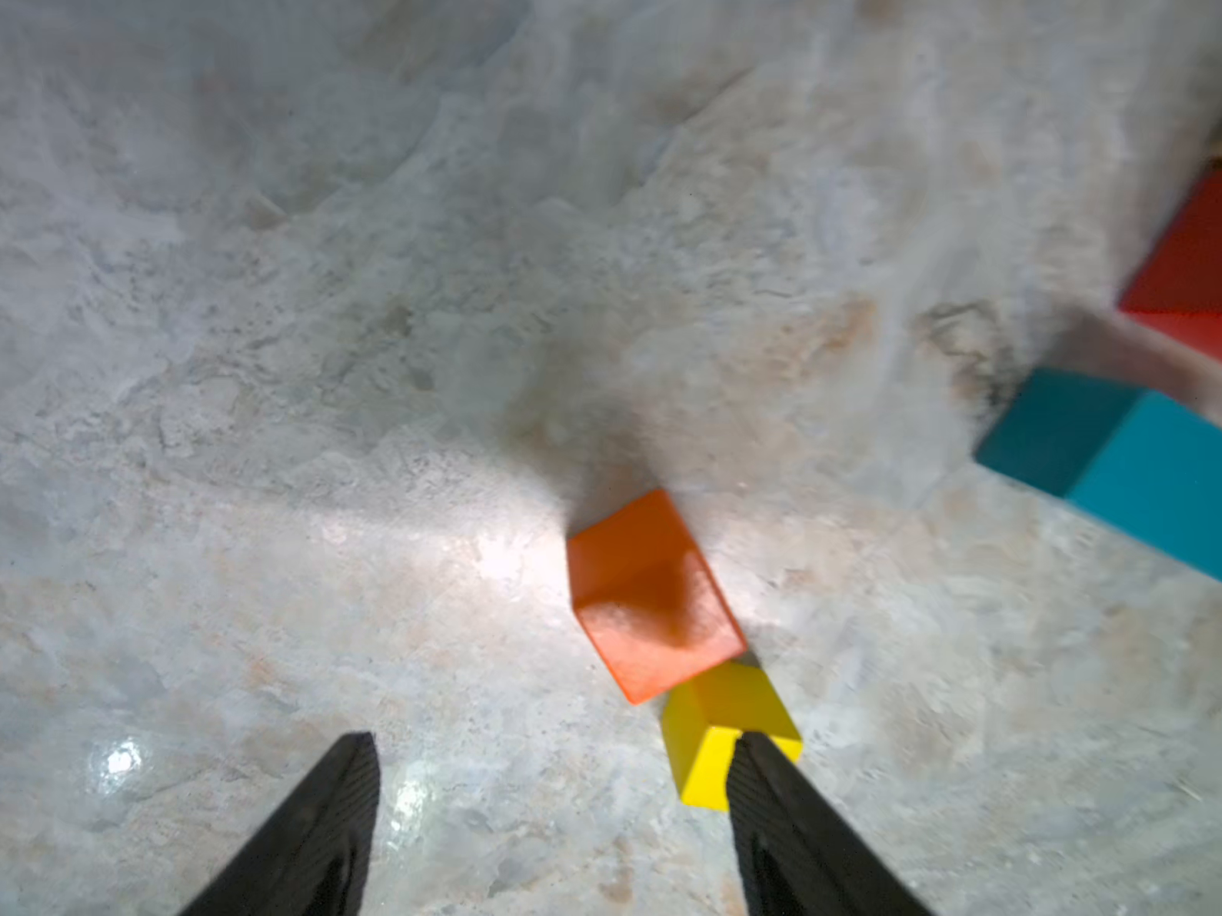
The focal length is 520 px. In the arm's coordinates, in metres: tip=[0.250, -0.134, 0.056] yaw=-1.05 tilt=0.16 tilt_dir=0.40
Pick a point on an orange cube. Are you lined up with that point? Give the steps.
Orange cube: pixel (653, 613)
Spot straight below the gripper: (545, 602)
Gap right in the picture: about 0.022 m
Gap up in the picture: about 0.016 m (as if seen from straight overhead; perspective puts the point's pixel below the landing spot)
Picture right, in the arm's axes = (cos(yaw), sin(yaw)) = (cos(-1.05), sin(-1.05)) = (0.498, -0.867)
Picture up, in the arm's axes = (-sin(yaw), cos(yaw)) = (0.867, 0.498)
Move = gap right * picture right + gap up * picture up = 0.022 * (0.498, -0.867) + 0.016 * (0.867, 0.498) = (0.025, -0.011) m
Target = tip + move = (0.250, -0.134) + (0.025, -0.011) = (0.275, -0.145) m
Distance to move = sqrt(0.025^2 + (-0.011)^2) = 0.027 m
Lined up (within 0.02 m)? 0.027 >= 0.02, so no
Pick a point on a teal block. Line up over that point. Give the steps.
Teal block: pixel (1093, 440)
Spot straight below the gripper: (545, 602)
Gap right in the picture: about 0.114 m
Gap up in the picture: about 0.049 m
Picture right, in the arm's axes = (cos(yaw), sin(yaw)) = (cos(-1.05), sin(-1.05)) = (0.498, -0.867)
Picture up, in the arm's axes = (-sin(yaw), cos(yaw)) = (0.867, 0.498)
Move = gap right * picture right + gap up * picture up = 0.114 * (0.498, -0.867) + 0.049 * (0.867, 0.498) = (0.099, -0.074) m
Target = tip + move = (0.250, -0.134) + (0.099, -0.074) = (0.349, -0.208) m
Distance to move = sqrt(0.099^2 + (-0.074)^2) = 0.124 m
Lined up before moving (within 0.02 m)? 0.124 >= 0.02, so no
